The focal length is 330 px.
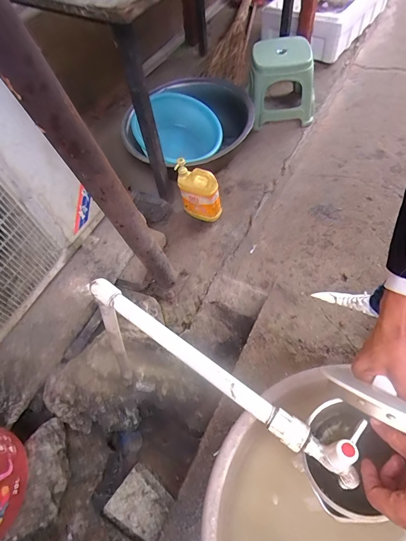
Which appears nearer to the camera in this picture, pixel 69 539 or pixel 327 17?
pixel 69 539

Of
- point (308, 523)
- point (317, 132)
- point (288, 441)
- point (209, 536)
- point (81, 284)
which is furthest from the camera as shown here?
point (317, 132)

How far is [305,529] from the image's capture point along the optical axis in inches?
25.00

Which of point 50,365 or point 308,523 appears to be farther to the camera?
point 50,365

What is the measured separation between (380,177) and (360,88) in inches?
28.92

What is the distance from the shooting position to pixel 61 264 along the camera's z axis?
3.515 ft

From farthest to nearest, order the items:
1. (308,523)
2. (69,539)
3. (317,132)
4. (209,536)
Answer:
(317,132), (69,539), (308,523), (209,536)

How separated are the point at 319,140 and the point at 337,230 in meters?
0.529

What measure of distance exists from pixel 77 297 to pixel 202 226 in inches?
22.15

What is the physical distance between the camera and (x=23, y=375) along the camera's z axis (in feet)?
3.041

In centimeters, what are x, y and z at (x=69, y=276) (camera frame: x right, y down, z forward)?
(-43.7, 1.9, 108.9)

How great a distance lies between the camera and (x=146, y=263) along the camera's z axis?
1014 millimetres

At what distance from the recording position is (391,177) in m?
1.415

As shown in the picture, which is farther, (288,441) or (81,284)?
(81,284)

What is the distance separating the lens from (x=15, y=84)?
506 mm

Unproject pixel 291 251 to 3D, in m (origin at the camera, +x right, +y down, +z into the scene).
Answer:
(0.338, -0.074, 1.275)

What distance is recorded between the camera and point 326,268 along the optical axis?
1218mm

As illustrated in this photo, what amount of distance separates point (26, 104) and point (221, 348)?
0.829 metres

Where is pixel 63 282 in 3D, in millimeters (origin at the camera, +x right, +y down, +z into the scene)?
(-452, 37, 1077)

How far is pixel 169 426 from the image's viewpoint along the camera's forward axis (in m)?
1.022

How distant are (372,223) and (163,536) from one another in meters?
1.209

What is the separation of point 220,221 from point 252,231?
0.132 meters

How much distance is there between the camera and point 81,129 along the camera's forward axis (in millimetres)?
627
